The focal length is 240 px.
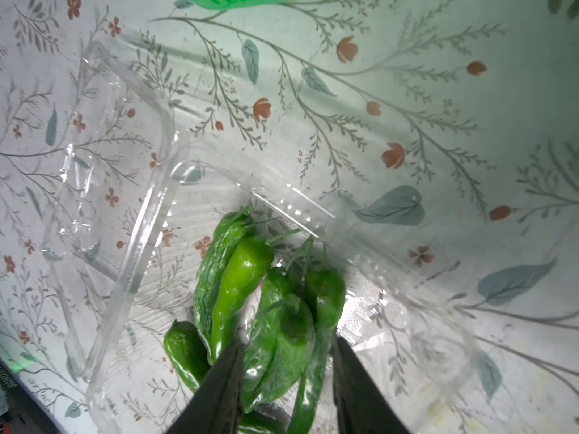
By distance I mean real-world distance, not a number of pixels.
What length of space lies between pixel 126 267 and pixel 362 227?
18.8cm

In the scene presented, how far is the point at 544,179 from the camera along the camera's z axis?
0.105 metres

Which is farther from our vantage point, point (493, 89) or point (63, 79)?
point (63, 79)

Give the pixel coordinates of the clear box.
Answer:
[240, 276]

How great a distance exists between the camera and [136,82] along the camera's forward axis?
170mm

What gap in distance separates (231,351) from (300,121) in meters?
0.110

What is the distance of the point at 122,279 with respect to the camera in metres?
0.203

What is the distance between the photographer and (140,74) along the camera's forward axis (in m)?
0.168

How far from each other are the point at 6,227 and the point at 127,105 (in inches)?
8.26

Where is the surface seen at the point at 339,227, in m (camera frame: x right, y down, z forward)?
(0.028, 0.005, 0.137)

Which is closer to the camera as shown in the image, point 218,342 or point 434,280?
point 434,280

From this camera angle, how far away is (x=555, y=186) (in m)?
0.104

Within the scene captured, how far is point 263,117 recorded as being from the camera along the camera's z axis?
0.470 feet

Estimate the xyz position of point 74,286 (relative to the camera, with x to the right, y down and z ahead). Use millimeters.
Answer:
(-198, 60, 226)

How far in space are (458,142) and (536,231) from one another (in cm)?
5.0

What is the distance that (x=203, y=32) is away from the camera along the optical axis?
14.8 cm

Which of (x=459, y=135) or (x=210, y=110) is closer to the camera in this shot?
(x=459, y=135)

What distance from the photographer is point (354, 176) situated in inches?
5.15
